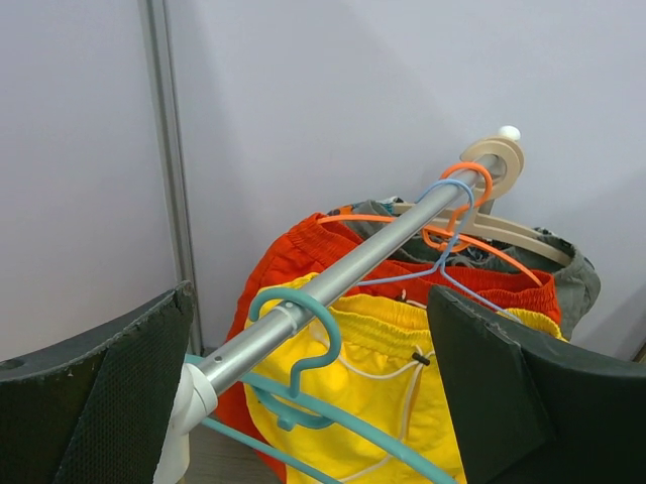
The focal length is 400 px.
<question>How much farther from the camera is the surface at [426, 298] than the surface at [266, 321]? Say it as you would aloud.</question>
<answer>thirty centimetres</answer>
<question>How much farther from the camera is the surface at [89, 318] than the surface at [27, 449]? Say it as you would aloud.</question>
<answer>forty-five centimetres</answer>
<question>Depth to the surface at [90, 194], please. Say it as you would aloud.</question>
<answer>forty-eight centimetres</answer>
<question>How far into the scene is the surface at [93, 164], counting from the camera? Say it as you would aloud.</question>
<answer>forty-eight centimetres</answer>
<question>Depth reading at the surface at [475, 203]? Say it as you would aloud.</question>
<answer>forty-five centimetres</answer>
